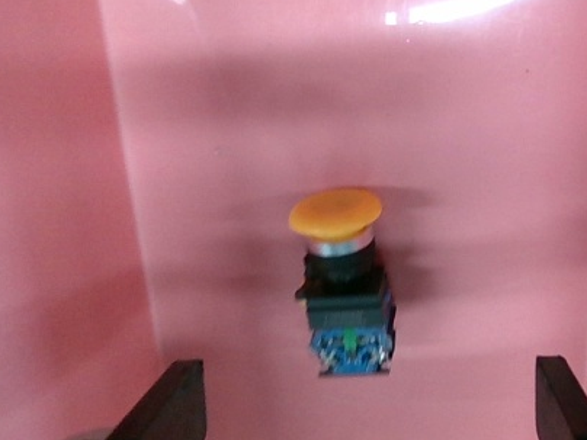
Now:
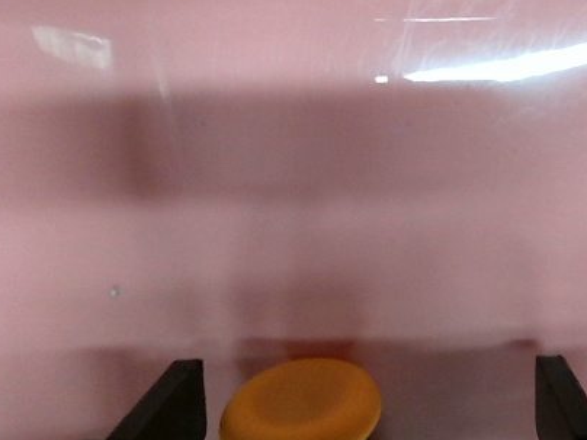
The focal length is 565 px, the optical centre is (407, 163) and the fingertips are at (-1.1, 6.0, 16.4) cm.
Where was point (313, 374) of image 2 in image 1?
[342, 194]
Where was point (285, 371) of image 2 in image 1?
[325, 199]
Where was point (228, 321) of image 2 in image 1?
[290, 173]
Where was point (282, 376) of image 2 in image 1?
[324, 196]
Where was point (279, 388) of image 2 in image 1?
[322, 200]
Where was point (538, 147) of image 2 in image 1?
[476, 56]
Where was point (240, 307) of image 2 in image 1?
[296, 164]
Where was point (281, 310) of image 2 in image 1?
[321, 165]
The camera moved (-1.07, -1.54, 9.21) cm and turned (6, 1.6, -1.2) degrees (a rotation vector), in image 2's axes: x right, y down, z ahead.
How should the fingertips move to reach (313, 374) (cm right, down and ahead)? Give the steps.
In image 1: (342, 194)
Lens distortion: small
Without the rotation = (342, 194) rotated by (-6, -1.6, 1.2) degrees = (324, 253)
Parallax in y = 253 − 374 = -121 px
Pixels from centre = 253 − 163 = 90 px
Depth = (focal length × move down − pixels from centre × move ahead) / parallax = (565 × (-1.54) − 90 × 9.21) / (-121) = (-870.1 − 828.9) / (-121) = -1699 / (-121) = 14.0 cm
Right of the camera = (x − centre x) × depth / focal length = (313 − 407) × 14.0 / 565 = -2.3 cm
Down from the camera = (y − centre y) × depth / focal length = (374 − 163) × 14.0 / 565 = 5.2 cm
Offset = (right, down, depth) − fingertips = (-2.3, 5.2, 14.0) − (-1.1, 6.0, 16.4) = (-1.2, -0.8, -2.4) cm
Between the fingers? yes
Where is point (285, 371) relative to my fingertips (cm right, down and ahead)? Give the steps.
In image 1: (325, 199)
Lens distortion: small
Without the rotation = (325, 199) rotated by (-6, -1.6, 1.2) degrees = (306, 257)
Parallax in y = 257 − 371 = -114 px
Pixels from centre = 257 − 163 = 94 px
Depth = (focal length × move down − pixels from centre × move ahead) / parallax = (565 × (-1.54) − 94 × 9.21) / (-114) = (-870.1 − 865.74) / (-114) = -1735.84 / (-114) = 15.2 cm
Right of the camera = (x − centre x) × depth / focal length = (285 − 407) × 15.2 / 565 = -3.3 cm
Down from the camera = (y − centre y) × depth / focal length = (371 − 163) × 15.2 / 565 = 5.6 cm
Offset = (right, down, depth) − fingertips = (-3.3, 5.6, 15.2) − (-1.1, 6.0, 16.4) = (-2.2, -0.4, -1.2) cm
Between the fingers? maybe
